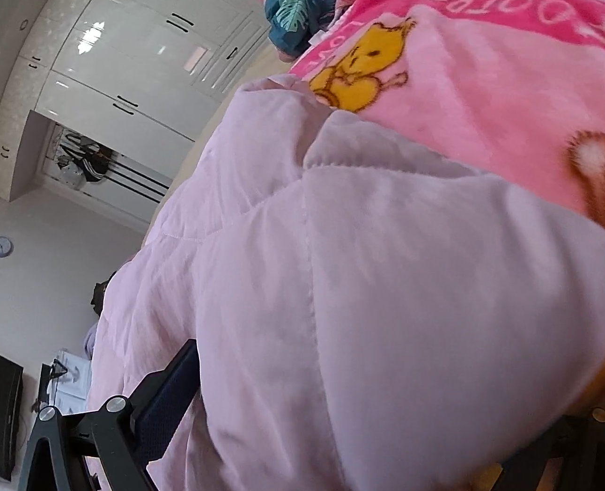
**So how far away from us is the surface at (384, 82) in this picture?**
8.1 in

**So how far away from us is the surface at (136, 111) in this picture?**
74.4 in

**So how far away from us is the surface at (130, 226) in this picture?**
118.0 in

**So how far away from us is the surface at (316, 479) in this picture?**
2.4 in

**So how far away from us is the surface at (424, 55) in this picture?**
6.7 in

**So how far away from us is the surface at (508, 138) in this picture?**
4.0 in

